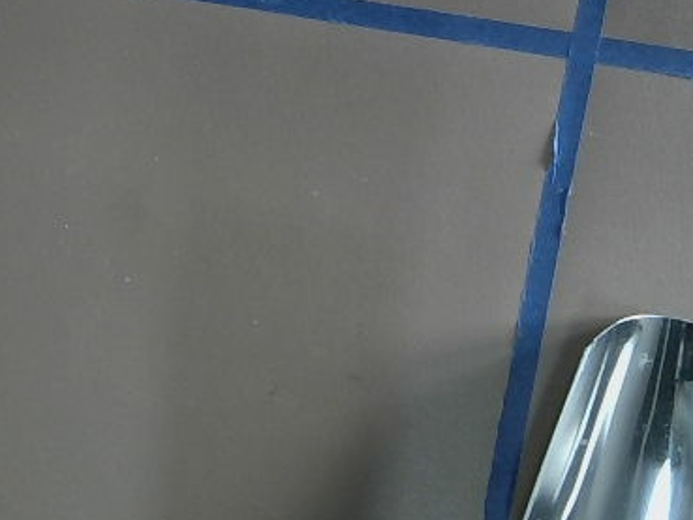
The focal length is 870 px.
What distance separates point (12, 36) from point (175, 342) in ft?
0.453

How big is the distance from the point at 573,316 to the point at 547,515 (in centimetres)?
7.2

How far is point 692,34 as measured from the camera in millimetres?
307

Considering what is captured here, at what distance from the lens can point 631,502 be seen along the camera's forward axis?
311 mm

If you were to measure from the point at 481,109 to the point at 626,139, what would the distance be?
5.4 centimetres

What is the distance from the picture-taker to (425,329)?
1.088 ft

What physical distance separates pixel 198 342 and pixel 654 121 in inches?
7.58

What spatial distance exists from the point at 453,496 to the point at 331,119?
151 millimetres

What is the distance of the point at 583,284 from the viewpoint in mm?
321

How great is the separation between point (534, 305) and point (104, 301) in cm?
16.8

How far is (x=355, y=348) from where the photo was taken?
0.336 metres

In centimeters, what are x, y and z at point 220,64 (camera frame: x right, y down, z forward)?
(-4.9, -7.6, 33.3)

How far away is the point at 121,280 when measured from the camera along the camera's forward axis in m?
0.347

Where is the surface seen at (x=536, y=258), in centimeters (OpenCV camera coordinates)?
(7.1, -0.1, 32.3)

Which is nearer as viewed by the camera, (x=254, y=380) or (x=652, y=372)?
(x=652, y=372)

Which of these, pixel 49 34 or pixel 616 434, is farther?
pixel 49 34

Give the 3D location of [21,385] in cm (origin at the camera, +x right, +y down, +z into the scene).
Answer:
(-13.0, 5.0, 35.7)

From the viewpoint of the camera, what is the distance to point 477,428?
0.332 m

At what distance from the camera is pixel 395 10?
321mm

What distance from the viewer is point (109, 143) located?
0.342 meters

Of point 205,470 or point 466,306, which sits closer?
point 466,306
